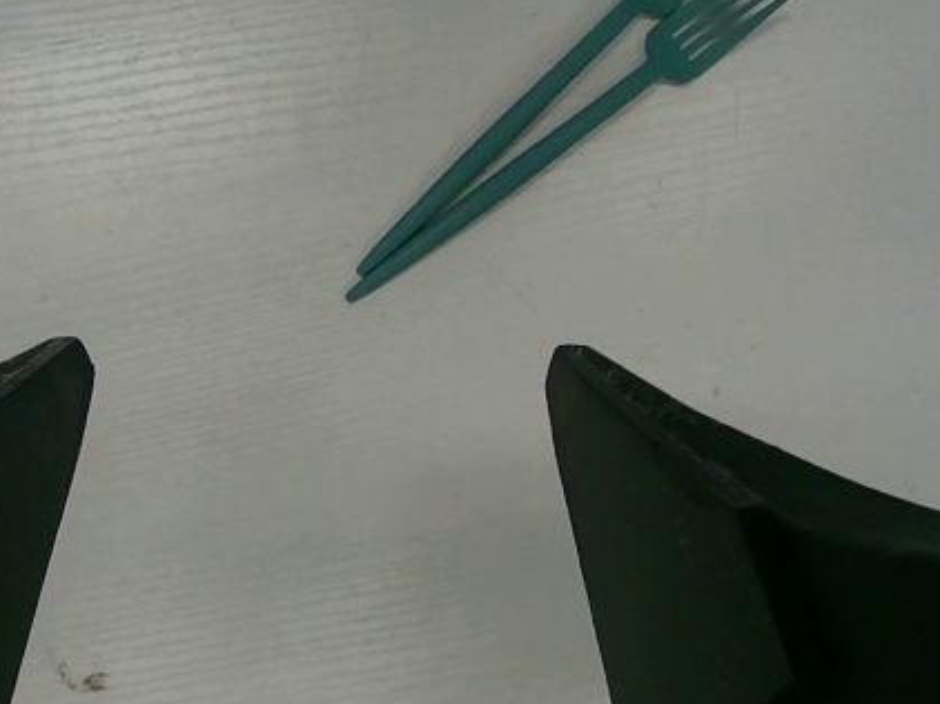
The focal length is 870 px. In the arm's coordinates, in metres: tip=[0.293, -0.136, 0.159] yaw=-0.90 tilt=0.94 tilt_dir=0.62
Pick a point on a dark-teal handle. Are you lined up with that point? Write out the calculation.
Dark-teal handle: pixel (524, 112)
Spot straight below the gripper: (307, 333)
Offset right in the picture: about 0.072 m
Offset up in the picture: about 0.073 m
Picture right, in the arm's axes = (cos(yaw), sin(yaw)) = (cos(-0.90), sin(-0.90)) = (0.622, -0.783)
Picture up, in the arm's axes = (-sin(yaw), cos(yaw)) = (0.783, 0.622)
Move = offset right * picture right + offset up * picture up = 0.072 * (0.622, -0.783) + 0.073 * (0.783, 0.622) = (0.102, -0.011) m
Target = tip + move = (0.293, -0.136) + (0.102, -0.011) = (0.395, -0.147) m
Distance to move = sqrt(0.102^2 + (-0.011)^2) = 0.103 m
Lined up (within 0.02 m)? 0.103 >= 0.02, so no
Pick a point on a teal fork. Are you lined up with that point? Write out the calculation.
Teal fork: pixel (711, 23)
Spot straight below the gripper: (307, 333)
Offset right in the picture: about 0.137 m
Offset up in the picture: about 0.105 m
Picture right, in the arm's axes = (cos(yaw), sin(yaw)) = (cos(-0.90), sin(-0.90)) = (0.622, -0.783)
Picture up, in the arm's axes = (-sin(yaw), cos(yaw)) = (0.783, 0.622)
Move = offset right * picture right + offset up * picture up = 0.137 * (0.622, -0.783) + 0.105 * (0.783, 0.622) = (0.167, -0.042) m
Target = tip + move = (0.293, -0.136) + (0.167, -0.042) = (0.460, -0.178) m
Distance to move = sqrt(0.167^2 + (-0.042)^2) = 0.172 m
Lined up (within 0.02 m)? 0.172 >= 0.02, so no
